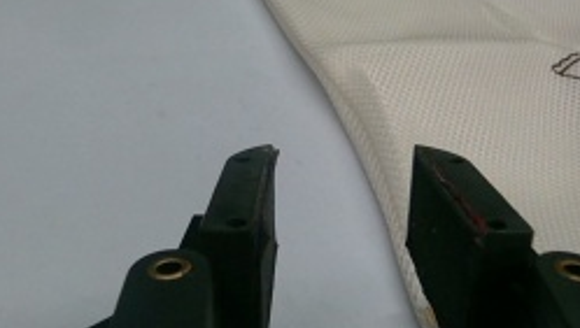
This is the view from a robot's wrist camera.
**Determine the additional camera distance of the spot at 352,50 over the spot at 264,168.
(A) 0.38 metres (B) 0.20 metres (C) 0.72 metres**
B

**Determine the additional camera distance of the bare board at 92,91 over the spot at 171,264.
(A) 0.11 metres (B) 0.21 metres (C) 0.03 metres (D) 0.06 metres**
B

**Looking at this photo, what's the depth of the spot at 550,184?
(A) 0.09 metres (B) 0.26 metres (C) 0.15 metres**
B

**Please report the distance between the lens and the spot at 525,138.
(A) 0.42 metres (B) 0.28 metres (C) 0.19 metres**
B

**please estimate depth for the spot at 350,177
(A) 0.99 metres (B) 0.26 metres (C) 0.51 metres**
B

**Could you work out the distance between the spot at 550,184 and the bare board at 92,91?
(A) 0.25 metres (B) 0.16 metres (C) 0.66 metres (D) 0.41 metres**
A

**What's the distance from my viewpoint to the spot at 404,94?
(A) 1.18 metres (B) 0.46 metres (C) 0.29 metres (D) 0.74 metres**
C

